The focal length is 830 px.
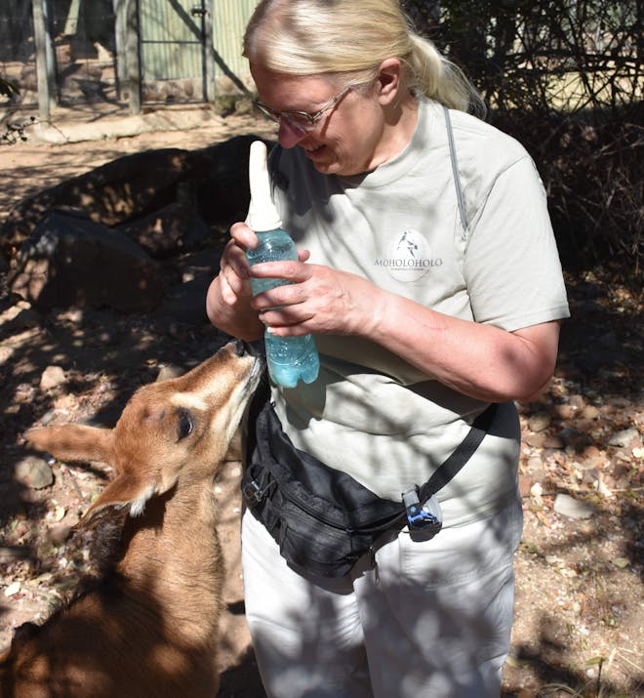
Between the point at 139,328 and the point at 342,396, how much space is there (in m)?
4.97

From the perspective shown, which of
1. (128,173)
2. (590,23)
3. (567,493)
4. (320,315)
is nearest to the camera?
(320,315)

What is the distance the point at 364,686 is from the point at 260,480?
82 centimetres

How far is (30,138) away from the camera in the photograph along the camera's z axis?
43.1 ft

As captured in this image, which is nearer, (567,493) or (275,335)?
(275,335)

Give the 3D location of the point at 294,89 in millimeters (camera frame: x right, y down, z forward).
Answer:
(-69, -646, 2062)

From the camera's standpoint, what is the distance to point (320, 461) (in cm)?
244

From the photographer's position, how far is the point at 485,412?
90.5 inches

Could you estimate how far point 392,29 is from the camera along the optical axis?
2.09m

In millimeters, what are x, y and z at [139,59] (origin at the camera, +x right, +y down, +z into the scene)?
(-3295, -5219, 14930)

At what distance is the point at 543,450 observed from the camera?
213 inches

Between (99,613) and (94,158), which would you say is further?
(94,158)

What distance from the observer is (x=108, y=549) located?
3.35m

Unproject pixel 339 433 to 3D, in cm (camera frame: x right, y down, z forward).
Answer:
(5, 24, 237)

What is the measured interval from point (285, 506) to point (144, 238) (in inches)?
252

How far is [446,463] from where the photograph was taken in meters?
2.25

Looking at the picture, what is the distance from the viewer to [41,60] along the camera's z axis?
13.3m

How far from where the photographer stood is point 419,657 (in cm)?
245

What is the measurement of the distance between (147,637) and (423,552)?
1.49 metres

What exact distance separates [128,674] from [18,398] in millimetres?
3252

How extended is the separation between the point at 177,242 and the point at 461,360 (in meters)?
6.92

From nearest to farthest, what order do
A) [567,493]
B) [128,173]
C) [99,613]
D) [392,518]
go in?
[392,518] → [99,613] → [567,493] → [128,173]

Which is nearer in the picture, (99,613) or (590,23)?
(99,613)
